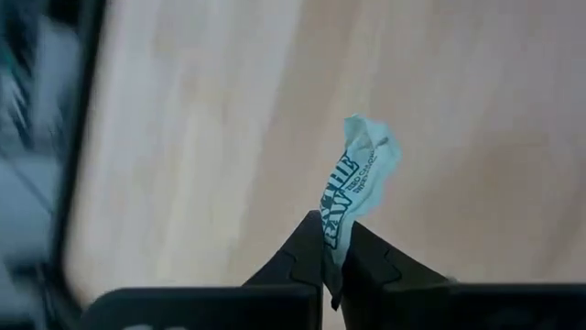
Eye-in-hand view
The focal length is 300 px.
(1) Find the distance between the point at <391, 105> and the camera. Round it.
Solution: About 19 centimetres
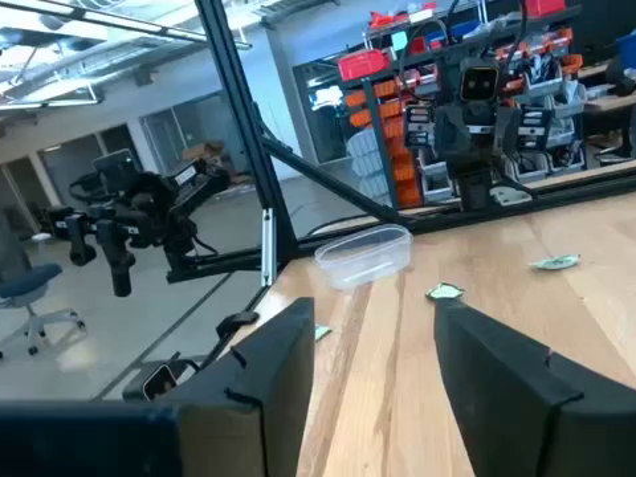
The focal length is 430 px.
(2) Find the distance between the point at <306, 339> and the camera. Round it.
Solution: About 9 centimetres
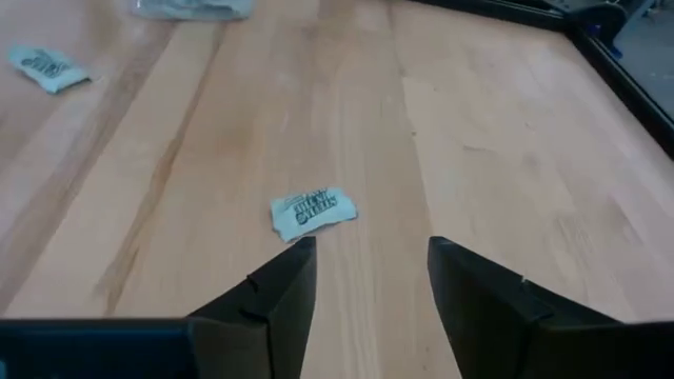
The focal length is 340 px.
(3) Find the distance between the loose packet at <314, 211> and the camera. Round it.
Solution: About 23 centimetres
